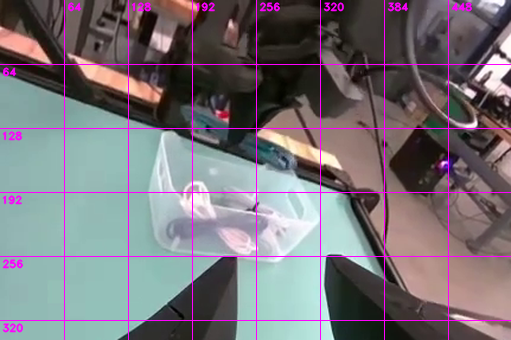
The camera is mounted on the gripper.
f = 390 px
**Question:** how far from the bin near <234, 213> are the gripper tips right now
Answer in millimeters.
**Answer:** 313 mm.

